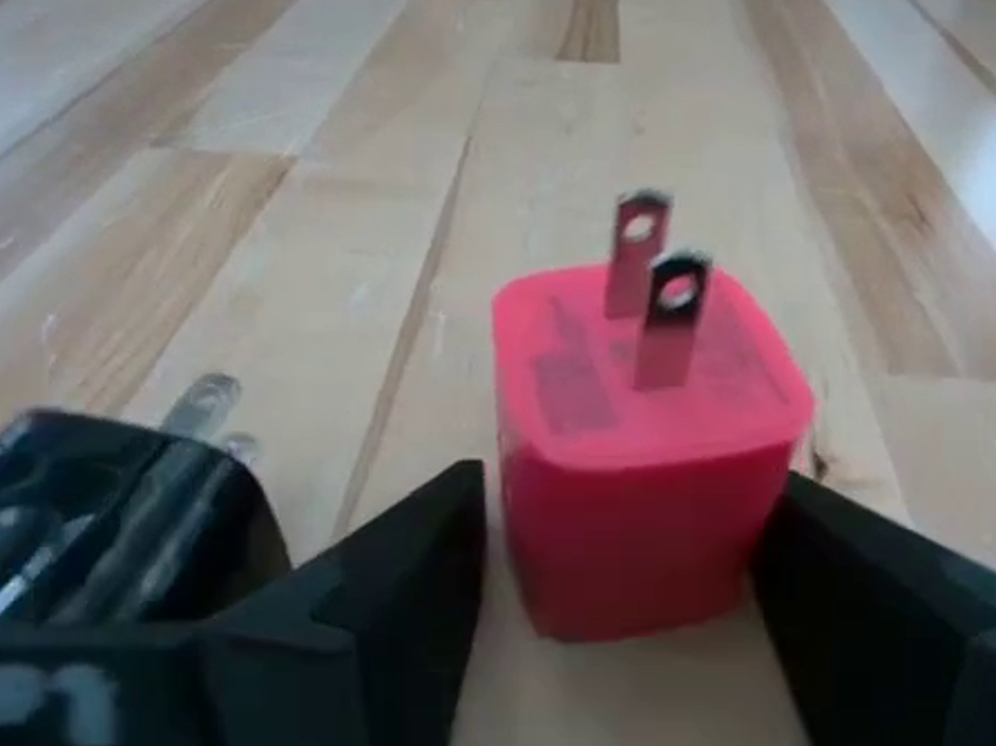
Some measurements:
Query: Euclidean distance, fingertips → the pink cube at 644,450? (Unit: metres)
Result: Approximately 0.037 metres.
